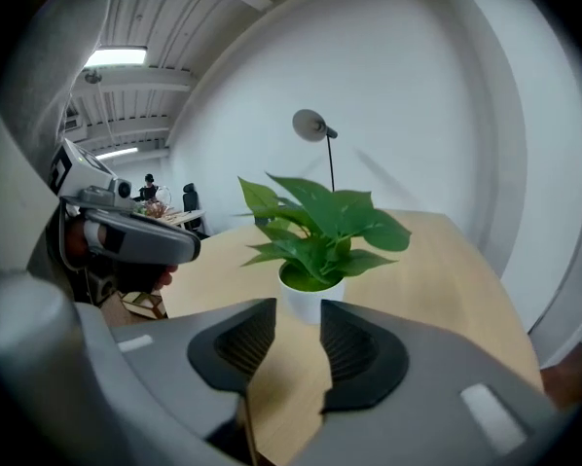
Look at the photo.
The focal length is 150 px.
Q: Please tell me the depth of the small white pot at [311, 299] as seen from the camera.
A: 0.17 m
Q: Please tell me the depth of pixel [411, 299] as seen from the camera.
A: 0.19 m
Q: Please tell me the depth of pixel [181, 194] as seen from the camera.
A: 3.11 m
Q: Please tell me the depth of pixel [209, 106] as seen from the camera.
A: 1.44 m
Q: Please tell me the depth of pixel [194, 204] as seen from the camera.
A: 2.55 m
